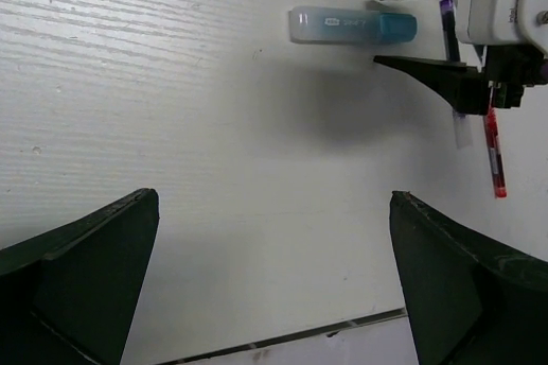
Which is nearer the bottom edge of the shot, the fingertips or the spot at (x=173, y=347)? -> the spot at (x=173, y=347)
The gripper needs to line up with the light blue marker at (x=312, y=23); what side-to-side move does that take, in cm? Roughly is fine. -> right by 2 centimetres
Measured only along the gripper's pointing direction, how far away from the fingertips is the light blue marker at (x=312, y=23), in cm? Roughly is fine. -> 18 centimetres
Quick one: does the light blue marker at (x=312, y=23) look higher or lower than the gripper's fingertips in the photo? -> higher
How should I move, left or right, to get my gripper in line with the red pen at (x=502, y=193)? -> right
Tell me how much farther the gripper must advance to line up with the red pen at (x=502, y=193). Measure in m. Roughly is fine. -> 0.17 metres
